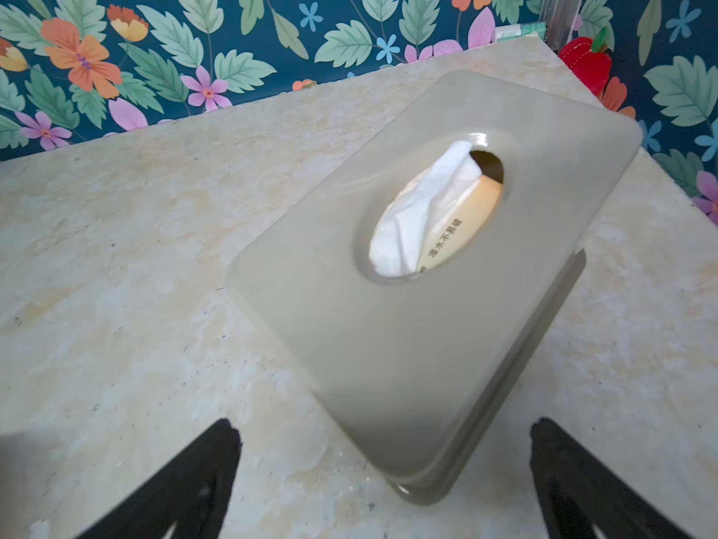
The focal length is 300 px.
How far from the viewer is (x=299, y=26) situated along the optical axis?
0.368 meters

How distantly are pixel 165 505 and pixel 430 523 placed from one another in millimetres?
133

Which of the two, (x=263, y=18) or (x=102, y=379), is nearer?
(x=102, y=379)

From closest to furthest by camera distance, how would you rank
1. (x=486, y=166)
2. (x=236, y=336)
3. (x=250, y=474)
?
(x=486, y=166) → (x=250, y=474) → (x=236, y=336)

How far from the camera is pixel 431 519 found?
0.151 metres

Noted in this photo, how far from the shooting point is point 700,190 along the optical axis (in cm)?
26.6

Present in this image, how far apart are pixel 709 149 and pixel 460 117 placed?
26.5 centimetres

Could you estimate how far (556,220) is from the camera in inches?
4.81

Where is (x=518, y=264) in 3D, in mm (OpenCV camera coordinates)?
(62, -2, 115)

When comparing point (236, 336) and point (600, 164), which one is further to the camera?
point (236, 336)

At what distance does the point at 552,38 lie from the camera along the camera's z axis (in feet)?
1.279

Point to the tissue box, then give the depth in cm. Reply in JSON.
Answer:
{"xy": [420, 326], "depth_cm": 11.0}

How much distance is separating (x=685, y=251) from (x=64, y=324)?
1.583 ft

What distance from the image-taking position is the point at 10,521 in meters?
0.191

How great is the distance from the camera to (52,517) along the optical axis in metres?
0.187

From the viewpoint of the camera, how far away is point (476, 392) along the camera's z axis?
3.75 inches

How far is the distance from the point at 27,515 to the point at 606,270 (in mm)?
395

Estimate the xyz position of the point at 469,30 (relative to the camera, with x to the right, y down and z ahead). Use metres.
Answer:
(0.144, -0.290, 0.386)
